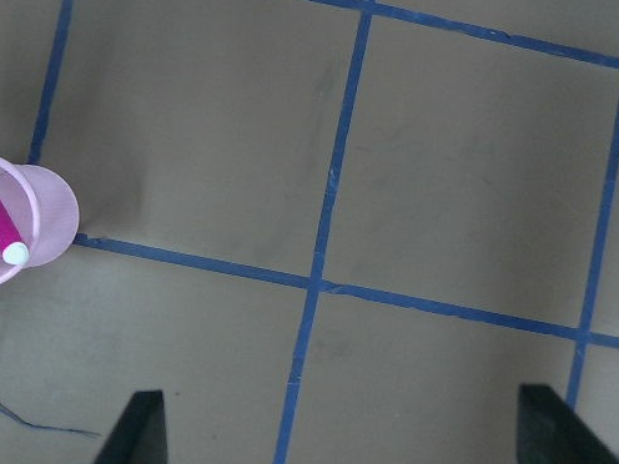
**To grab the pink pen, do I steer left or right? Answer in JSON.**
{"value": "left"}

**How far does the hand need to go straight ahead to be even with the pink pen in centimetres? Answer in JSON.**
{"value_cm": 20.6}

